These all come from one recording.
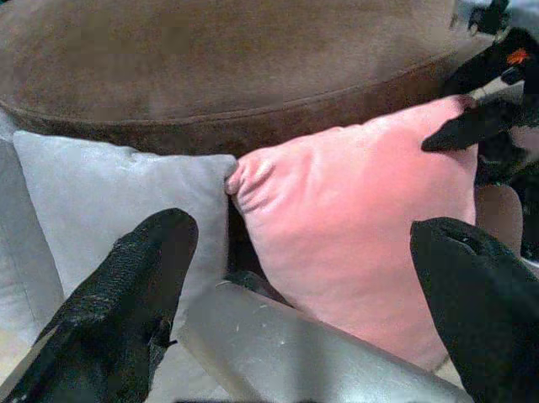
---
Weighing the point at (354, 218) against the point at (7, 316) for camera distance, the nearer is the point at (354, 218).
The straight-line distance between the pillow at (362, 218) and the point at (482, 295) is 263 mm.
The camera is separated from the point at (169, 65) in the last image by 318 mm.
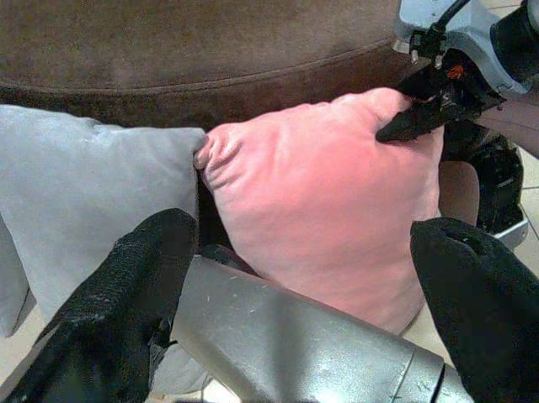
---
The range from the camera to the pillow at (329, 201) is 342 mm.
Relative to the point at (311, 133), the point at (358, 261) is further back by 50 mm.
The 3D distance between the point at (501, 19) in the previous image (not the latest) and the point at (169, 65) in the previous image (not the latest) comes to 273 mm.
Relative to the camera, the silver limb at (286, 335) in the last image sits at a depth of 175 mm.
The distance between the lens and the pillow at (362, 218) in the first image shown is 329 mm.
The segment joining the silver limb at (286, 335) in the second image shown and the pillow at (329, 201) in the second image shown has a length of 187 mm.
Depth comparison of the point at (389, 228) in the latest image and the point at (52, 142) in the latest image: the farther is the point at (389, 228) in the latest image.
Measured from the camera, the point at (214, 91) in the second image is 328 mm away.
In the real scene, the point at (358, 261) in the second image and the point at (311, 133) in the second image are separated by 152 mm, point to point.
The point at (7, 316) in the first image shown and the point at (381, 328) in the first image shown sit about 511 mm from each other.
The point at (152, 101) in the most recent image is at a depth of 325 mm.
